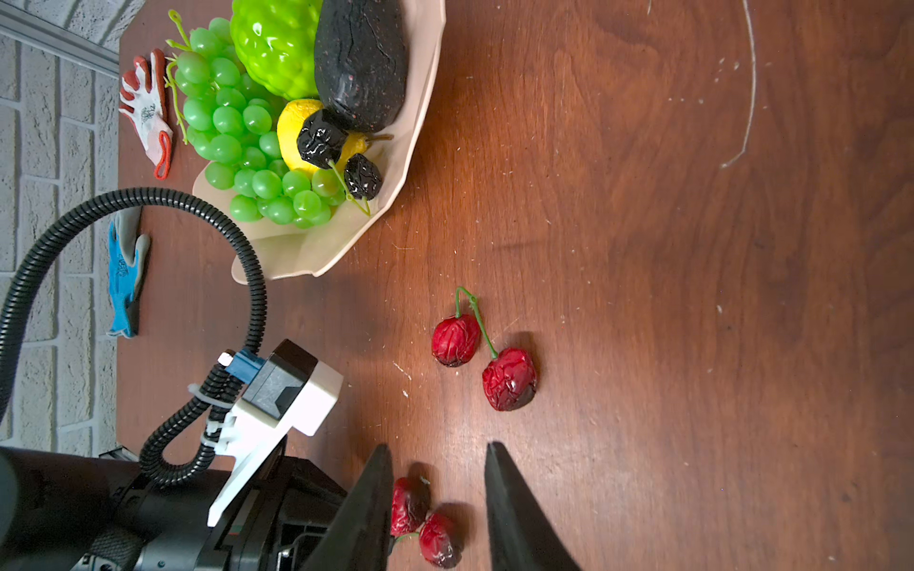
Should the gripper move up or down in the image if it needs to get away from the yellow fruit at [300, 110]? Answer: Down.
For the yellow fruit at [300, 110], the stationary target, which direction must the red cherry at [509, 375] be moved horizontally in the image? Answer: Left.
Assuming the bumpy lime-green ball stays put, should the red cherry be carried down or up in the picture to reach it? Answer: Up.
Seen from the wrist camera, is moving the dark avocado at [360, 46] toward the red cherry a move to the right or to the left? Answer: Right.
